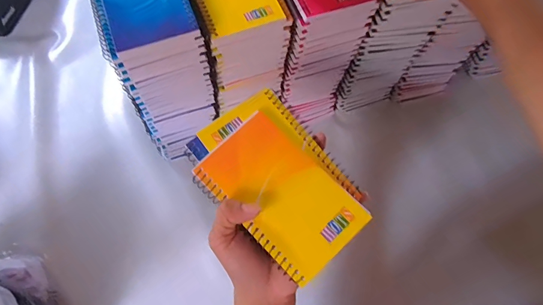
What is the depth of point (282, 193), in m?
0.308
